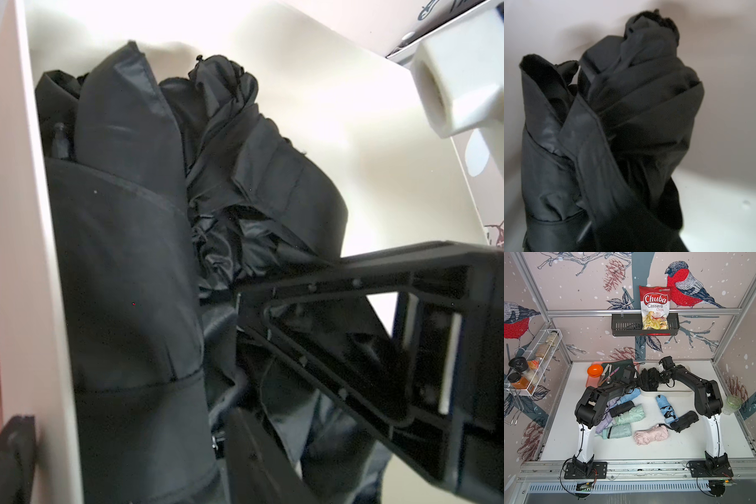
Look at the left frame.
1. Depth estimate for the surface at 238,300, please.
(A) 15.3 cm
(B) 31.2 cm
A
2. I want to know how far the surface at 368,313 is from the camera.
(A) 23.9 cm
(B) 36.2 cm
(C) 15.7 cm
C
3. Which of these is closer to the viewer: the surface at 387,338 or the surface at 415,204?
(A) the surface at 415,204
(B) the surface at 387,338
B
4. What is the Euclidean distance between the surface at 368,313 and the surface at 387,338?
1.0 cm
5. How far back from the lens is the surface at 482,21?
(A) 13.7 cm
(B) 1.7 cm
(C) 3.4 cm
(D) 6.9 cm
A
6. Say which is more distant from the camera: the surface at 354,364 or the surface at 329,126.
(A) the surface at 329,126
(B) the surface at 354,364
A
